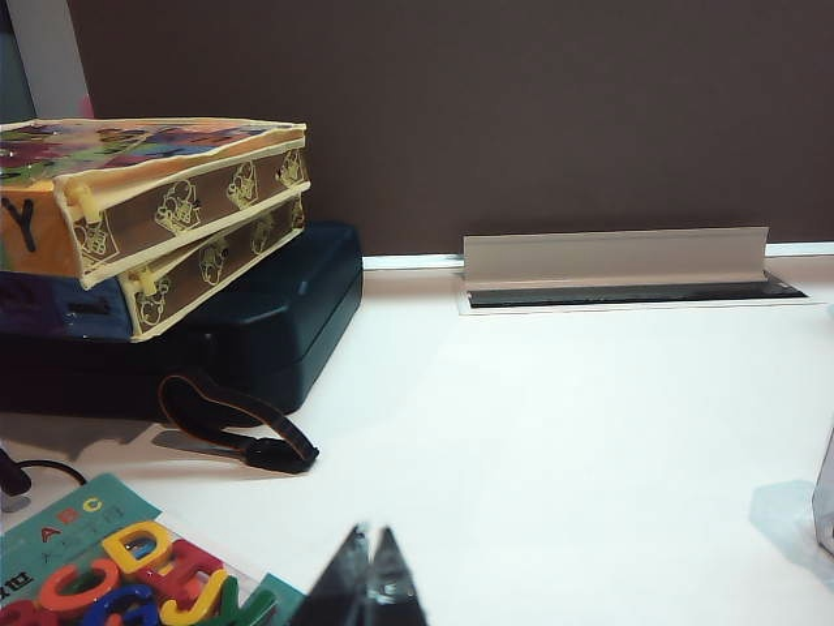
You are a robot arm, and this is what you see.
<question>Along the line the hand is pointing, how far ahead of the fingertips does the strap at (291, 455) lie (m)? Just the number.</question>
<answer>0.241</answer>
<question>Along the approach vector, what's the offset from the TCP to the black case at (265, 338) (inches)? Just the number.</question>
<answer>11.8</answer>
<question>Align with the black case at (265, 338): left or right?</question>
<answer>left</answer>
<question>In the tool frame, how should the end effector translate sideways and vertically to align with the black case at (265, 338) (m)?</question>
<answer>0.111 left / 0.142 down</answer>
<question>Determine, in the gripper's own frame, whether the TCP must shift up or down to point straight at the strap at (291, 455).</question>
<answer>down</answer>
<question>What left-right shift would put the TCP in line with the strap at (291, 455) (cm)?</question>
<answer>8.6 left</answer>
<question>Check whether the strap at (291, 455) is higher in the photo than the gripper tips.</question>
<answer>yes</answer>
